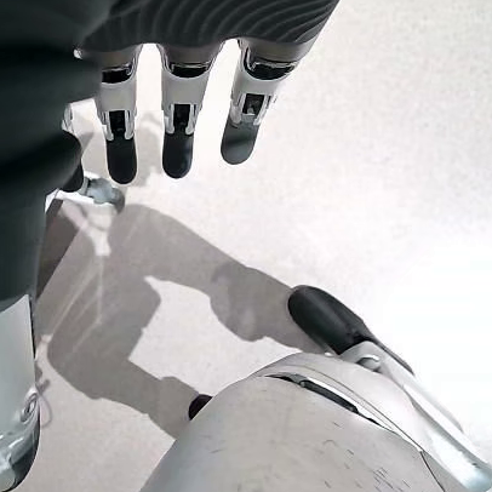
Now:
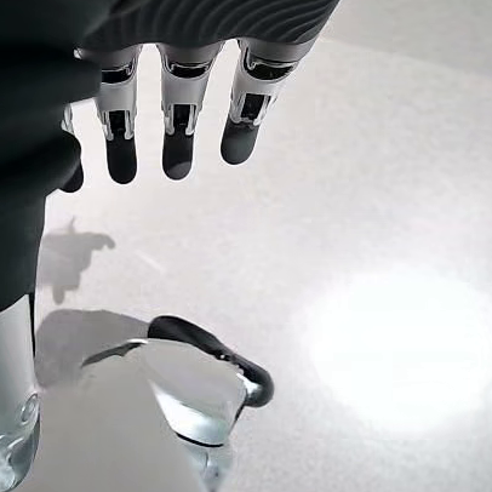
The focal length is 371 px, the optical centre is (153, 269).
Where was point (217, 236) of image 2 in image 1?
[389, 213]
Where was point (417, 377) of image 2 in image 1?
out of view
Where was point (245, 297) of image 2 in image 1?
[403, 285]
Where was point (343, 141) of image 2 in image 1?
out of view
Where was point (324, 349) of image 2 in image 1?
[480, 360]
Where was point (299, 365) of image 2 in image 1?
[445, 368]
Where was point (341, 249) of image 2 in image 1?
out of view
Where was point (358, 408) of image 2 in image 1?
out of view
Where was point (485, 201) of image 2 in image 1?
out of view
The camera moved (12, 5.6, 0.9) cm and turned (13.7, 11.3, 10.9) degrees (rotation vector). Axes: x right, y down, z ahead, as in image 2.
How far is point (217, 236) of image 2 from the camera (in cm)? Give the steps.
In image 1: (389, 213)
Lens distortion: small
Without the rotation = (389, 213) rotated by (-13.7, -11.3, -10.9) degrees = (289, 271)
Disparity in x = 289 - 217 = 72 px
Pixels from centre = 289 - 153 = 136 px
Depth = (focal length * move right - pixels from centre * move ahead) / disparity = (371 * 12 - 136 * 0.9) / 72 = (4452 - 122.4) / 72 = 4329.6 / 72 = 60.1 cm
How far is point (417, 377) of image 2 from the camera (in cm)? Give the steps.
In image 1: out of view, so can't triangulate
Estimated depth ~ 50.1 cm
